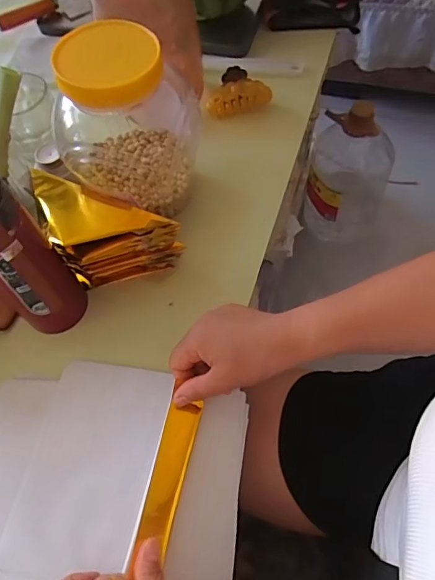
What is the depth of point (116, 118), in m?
0.417
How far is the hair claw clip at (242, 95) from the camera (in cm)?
61.3
